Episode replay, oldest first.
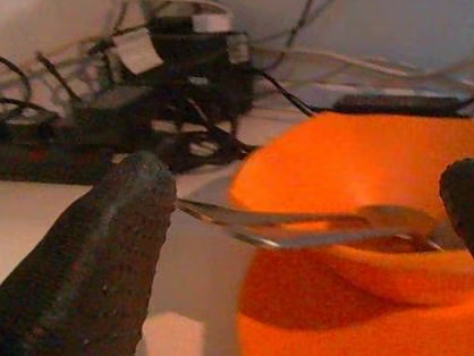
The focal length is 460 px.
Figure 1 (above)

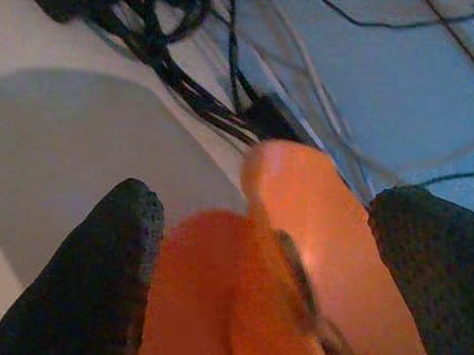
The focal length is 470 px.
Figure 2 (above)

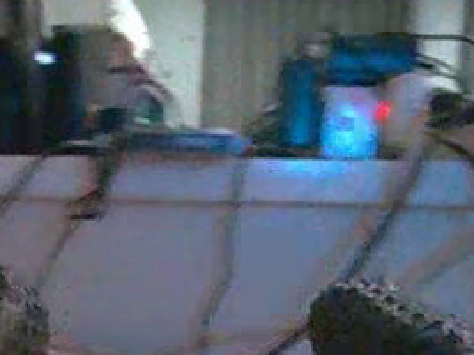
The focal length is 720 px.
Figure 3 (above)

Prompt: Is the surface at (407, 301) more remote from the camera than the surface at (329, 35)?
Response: no

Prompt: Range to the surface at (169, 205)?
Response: Somewhere near 24.0 in.

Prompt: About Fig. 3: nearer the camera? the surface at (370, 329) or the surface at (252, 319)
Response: The surface at (370, 329) is nearer.

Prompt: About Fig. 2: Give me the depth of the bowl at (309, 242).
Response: Maybe 9.8 in.

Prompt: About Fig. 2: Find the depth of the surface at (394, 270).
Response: Roughly 3.8 in.

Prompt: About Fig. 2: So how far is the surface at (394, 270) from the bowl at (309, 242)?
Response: It comes to 6.0 in.

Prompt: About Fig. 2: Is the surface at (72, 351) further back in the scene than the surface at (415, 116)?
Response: no

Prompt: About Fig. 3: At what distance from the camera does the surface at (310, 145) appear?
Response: About 26.7 in from the camera.

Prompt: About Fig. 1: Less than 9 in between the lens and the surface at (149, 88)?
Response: no

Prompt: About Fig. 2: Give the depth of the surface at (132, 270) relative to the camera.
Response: Approximately 3.0 in.

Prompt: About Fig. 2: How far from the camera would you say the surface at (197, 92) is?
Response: Depth: 13.7 in.

